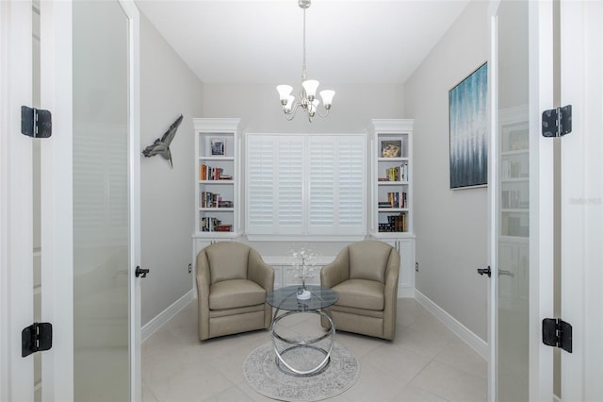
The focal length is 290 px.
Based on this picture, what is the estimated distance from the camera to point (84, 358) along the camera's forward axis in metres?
1.19

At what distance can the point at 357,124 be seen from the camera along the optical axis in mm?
4414

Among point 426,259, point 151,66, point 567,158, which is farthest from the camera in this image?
point 426,259

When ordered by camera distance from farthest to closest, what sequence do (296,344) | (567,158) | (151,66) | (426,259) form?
1. (426,259)
2. (151,66)
3. (296,344)
4. (567,158)

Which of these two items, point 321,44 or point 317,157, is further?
point 317,157

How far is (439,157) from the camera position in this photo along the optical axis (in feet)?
11.0

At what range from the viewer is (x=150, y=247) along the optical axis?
9.78ft

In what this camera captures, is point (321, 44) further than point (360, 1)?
Yes

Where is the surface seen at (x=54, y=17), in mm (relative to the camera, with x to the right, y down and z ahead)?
(-849, -629, 985)

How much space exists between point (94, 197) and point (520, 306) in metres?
1.90

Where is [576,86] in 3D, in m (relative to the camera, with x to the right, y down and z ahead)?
(0.95, -0.40, 0.99)

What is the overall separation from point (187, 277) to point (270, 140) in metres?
2.26

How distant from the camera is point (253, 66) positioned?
3900 mm

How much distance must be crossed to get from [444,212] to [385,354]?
65.6 inches

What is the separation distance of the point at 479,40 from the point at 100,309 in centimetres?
337

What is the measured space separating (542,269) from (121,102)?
80.0 inches

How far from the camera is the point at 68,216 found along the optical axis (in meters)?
1.05

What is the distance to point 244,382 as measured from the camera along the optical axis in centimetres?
213

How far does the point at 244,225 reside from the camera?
438 cm

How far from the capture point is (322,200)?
4.29 meters

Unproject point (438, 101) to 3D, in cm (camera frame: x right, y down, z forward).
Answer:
(159, -115, 332)

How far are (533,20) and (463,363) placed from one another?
245 centimetres

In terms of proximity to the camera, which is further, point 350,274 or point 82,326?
point 350,274
